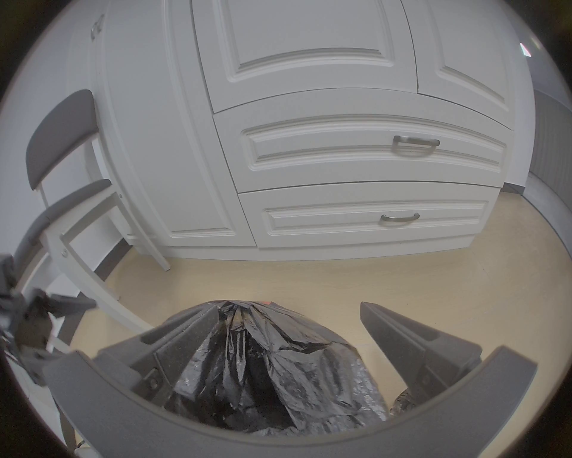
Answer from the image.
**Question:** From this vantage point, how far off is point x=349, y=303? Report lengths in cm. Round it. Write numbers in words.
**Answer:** Thirty-six centimetres

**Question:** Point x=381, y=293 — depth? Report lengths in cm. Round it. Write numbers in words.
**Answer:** Thirty-six centimetres

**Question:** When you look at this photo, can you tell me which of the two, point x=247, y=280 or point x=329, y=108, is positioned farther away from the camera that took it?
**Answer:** Point x=247, y=280

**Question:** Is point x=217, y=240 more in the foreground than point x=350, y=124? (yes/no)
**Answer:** No

